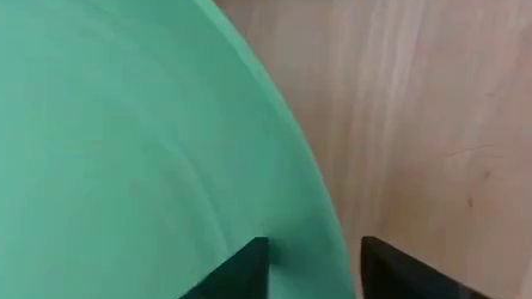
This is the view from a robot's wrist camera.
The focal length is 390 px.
aim check on the large teal plate at pixel 102,154, tolerance 0.037 m

no

